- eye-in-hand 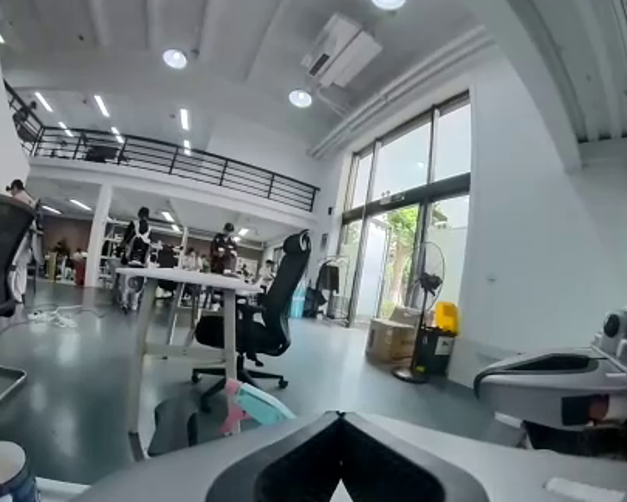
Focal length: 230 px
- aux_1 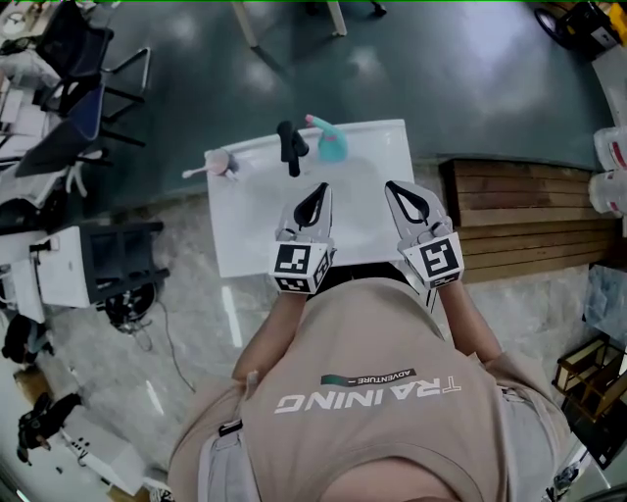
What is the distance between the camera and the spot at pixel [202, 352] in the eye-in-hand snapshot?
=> 0.94 metres
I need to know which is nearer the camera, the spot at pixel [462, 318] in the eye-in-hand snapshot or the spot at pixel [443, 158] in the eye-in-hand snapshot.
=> The spot at pixel [462, 318] in the eye-in-hand snapshot
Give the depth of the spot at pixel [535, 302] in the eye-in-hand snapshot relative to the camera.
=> 1.65 metres
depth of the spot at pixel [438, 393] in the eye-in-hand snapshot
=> 1.68 metres
